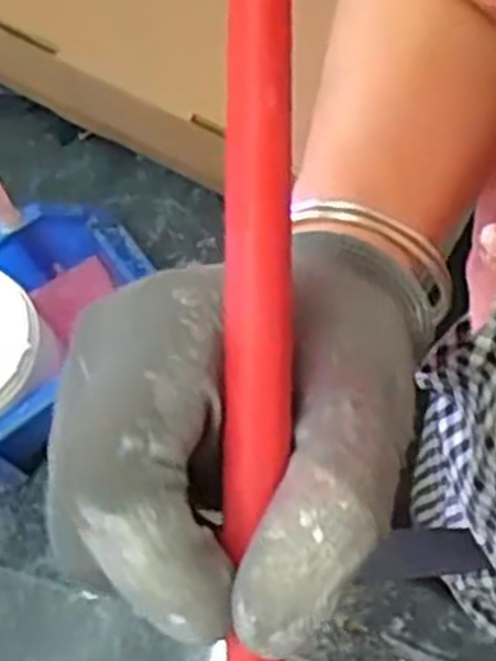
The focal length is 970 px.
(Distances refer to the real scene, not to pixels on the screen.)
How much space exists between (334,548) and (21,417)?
0.387 metres

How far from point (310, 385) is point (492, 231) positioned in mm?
89

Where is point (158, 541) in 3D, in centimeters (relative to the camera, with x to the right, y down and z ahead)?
(-1.6, 3.9, 18.1)

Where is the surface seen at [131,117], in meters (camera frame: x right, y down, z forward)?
(-0.072, -0.133, 0.606)

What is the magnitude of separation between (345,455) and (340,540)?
0.018 meters

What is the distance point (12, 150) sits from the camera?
2.315 feet

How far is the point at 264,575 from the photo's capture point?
18.6 cm

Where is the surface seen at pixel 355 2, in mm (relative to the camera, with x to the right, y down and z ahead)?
(38, -116, 337)

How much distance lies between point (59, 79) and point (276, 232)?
1.454 ft

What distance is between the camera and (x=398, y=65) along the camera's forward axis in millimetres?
322

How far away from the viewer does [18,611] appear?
23.18 inches

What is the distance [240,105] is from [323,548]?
0.294 ft

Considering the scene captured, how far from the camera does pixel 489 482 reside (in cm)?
29.5

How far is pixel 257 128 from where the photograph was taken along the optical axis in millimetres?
197

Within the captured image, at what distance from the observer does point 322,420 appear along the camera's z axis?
0.669ft

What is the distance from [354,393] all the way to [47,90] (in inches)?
18.93

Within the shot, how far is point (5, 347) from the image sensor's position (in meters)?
0.533

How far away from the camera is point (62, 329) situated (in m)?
0.622
